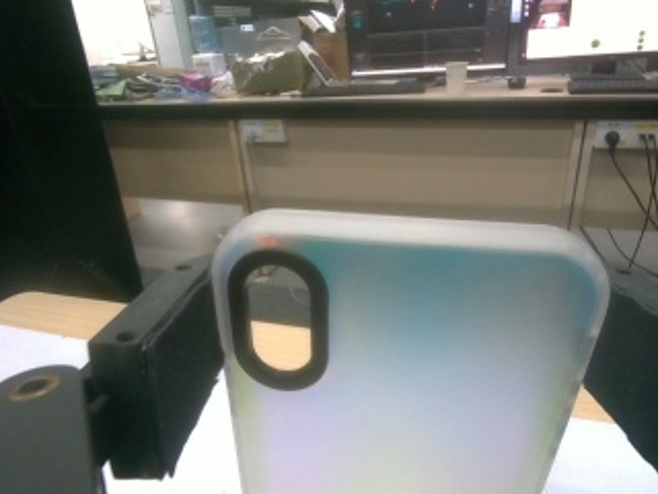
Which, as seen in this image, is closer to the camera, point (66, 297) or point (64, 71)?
point (66, 297)

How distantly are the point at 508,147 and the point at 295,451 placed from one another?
58.43 inches

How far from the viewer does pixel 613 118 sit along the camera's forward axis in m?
1.040

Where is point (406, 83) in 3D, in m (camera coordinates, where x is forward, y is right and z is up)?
(1.645, 0.288, 0.608)

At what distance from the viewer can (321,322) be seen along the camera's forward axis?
0.073m

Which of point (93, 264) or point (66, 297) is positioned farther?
point (93, 264)

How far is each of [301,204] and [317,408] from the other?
1.696 meters

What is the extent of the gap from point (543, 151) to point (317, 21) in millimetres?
1020

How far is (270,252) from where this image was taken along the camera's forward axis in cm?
7.0

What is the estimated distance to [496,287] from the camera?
6.8 centimetres

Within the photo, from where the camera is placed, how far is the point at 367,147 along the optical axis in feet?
5.135

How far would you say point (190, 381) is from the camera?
7.8 centimetres

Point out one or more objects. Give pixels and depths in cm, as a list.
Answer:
- phone case (412, 357): 7.5 cm

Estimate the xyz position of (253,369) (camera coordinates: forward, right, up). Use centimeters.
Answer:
(8.0, -1.3, -2.2)

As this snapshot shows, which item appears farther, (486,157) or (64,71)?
(486,157)

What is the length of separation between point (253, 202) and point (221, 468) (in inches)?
60.55

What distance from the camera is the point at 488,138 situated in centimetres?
141.4

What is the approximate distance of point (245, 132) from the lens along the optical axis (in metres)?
1.681
